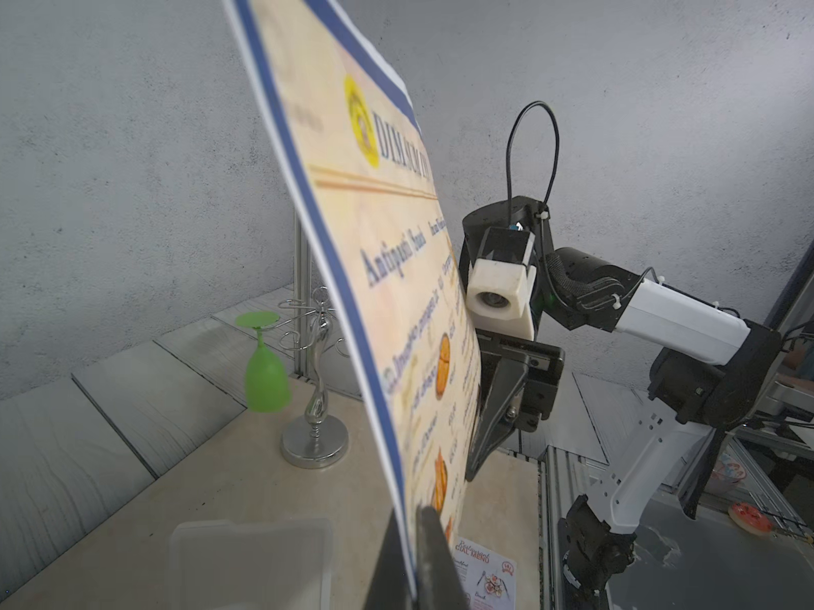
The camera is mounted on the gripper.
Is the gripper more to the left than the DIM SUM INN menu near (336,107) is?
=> No
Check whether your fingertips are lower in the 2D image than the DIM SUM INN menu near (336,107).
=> Yes
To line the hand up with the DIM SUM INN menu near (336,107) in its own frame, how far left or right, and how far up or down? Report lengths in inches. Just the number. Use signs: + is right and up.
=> (-0.5, 3.7)
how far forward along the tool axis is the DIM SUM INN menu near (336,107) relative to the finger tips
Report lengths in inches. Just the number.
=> 0.7
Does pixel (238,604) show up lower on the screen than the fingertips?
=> Yes
